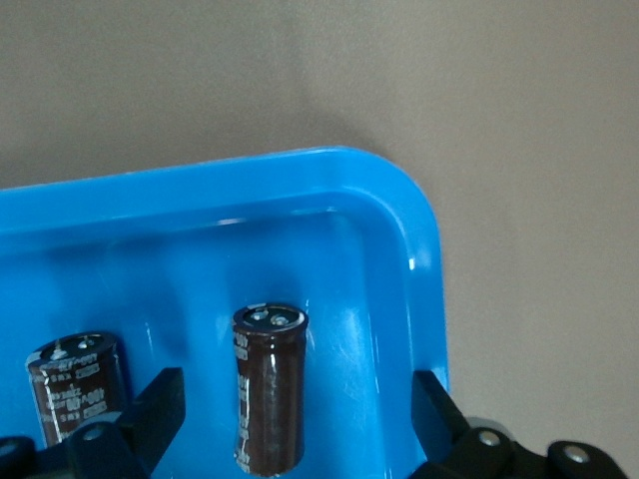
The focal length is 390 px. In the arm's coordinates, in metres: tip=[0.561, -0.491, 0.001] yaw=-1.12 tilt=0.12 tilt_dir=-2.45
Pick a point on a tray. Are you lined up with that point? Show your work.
Tray: pixel (399, 200)
Spot straight below the gripper: (298, 390)
Error right in the image ≈ 0.037 m
Error up in the image ≈ 0.082 m
Image right, in the arm's axes = (cos(yaw), sin(yaw)) = (cos(-1.12), sin(-1.12)) = (0.436, -0.900)
Image up, in the arm's axes = (-sin(yaw), cos(yaw)) = (0.900, 0.436)
Move = error right × image right + error up × image up = 0.037 × (0.436, -0.900) + 0.082 × (0.900, 0.436) = (0.090, 0.002) m
Target = tip + move = (0.561, -0.491) + (0.090, 0.002) = (0.651, -0.489) m
Length of the move = √(0.090² + 0.002²) = 0.090 m
Lined up (within 0.02 m)? 0.090 ≥ 0.02, so no
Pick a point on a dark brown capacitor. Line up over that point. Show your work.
Dark brown capacitor: pixel (271, 400)
Spot straight below the gripper: (298, 390)
Error right in the image ≈ -0.008 m
Error up in the image ≈ 0.011 m (as if seen from straight overhead; perspective puts the point's pixel below the landing spot)
Image right, in the arm's axes = (cos(yaw), sin(yaw)) = (cos(-1.12), sin(-1.12)) = (0.436, -0.900)
Image up, in the arm's axes = (-sin(yaw), cos(yaw)) = (0.900, 0.436)
Move = error right × image right + error up × image up = -0.008 × (0.436, -0.900) + 0.011 × (0.900, 0.436) = (0.006, 0.012) m
Target = tip + move = (0.561, -0.491) + (0.006, 0.012) = (0.567, -0.479) m
Length of the move = √(0.006² + 0.012²) = 0.013 m
Lined up to begin with (within 0.02 m)? 0.013 < 0.02, so yes
